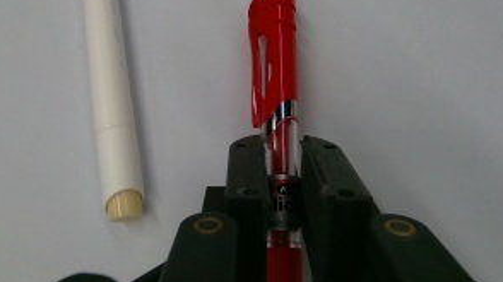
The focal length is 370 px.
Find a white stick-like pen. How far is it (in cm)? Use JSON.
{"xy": [120, 163], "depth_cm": 11.4}
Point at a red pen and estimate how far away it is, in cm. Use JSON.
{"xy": [272, 4], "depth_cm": 10.1}
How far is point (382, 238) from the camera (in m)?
0.065
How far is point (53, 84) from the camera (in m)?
0.135
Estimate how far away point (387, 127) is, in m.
0.122
